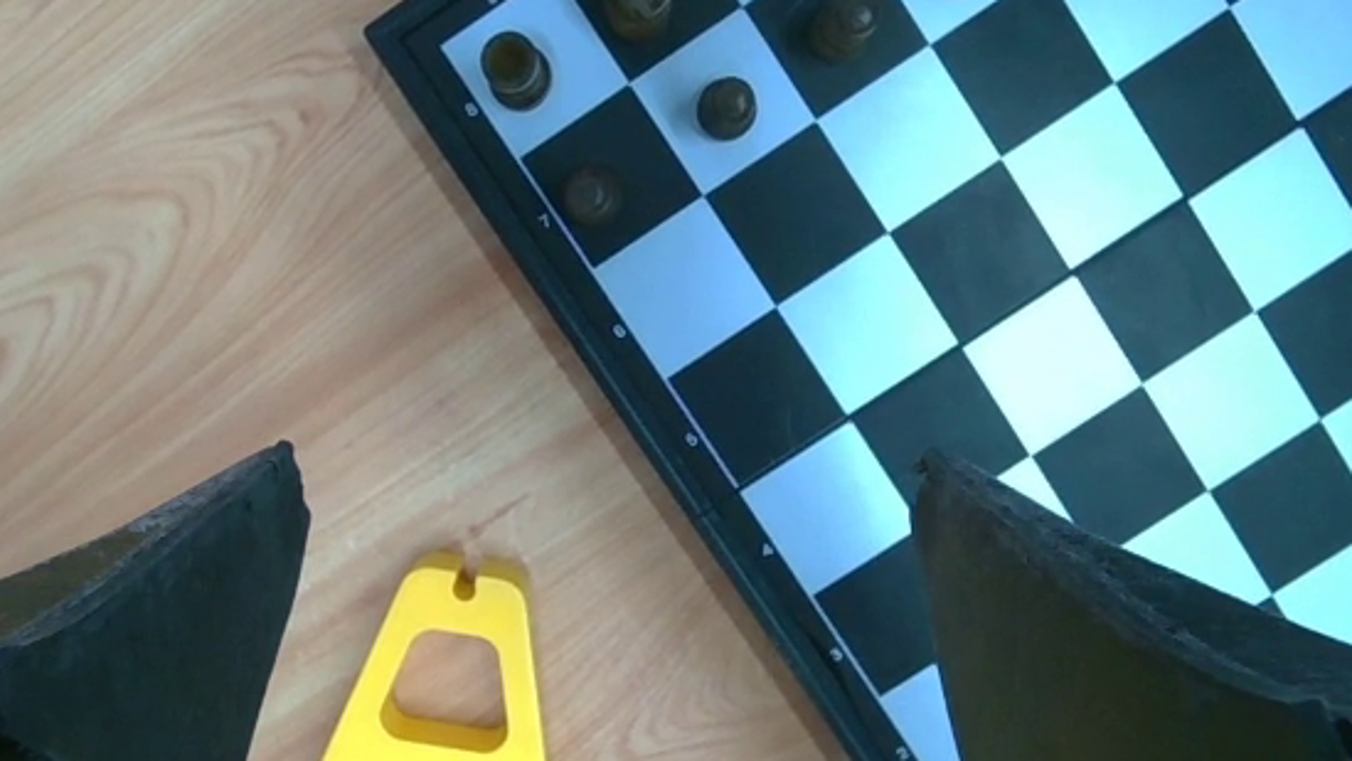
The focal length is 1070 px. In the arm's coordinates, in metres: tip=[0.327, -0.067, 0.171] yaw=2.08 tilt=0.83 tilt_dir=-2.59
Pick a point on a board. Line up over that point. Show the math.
Board: at (1175, 240)
Spot straight below the gripper: (630, 383)
Offset right in the picture ≈ 0.145 m
Offset up in the picture ≈ 0.040 m
Picture right, in the arm's axes = (cos(yaw), sin(yaw)) = (cos(2.08), sin(2.08)) = (-0.487, 0.873)
Picture up, in the arm's axes = (-sin(yaw), cos(yaw)) = (-0.873, -0.487)
Move = offset right × picture right + offset up × picture up = 0.145 × (-0.487, 0.873) + 0.040 × (-0.873, -0.487) = (-0.106, 0.107) m
Target = tip + move = (0.327, -0.067) + (-0.106, 0.107) = (0.221, 0.040) m
Length of the move = √((-0.106)² + 0.107²) = 0.151 m
Lined up already (within 0.02 m)? 0.151 ≥ 0.02, so no
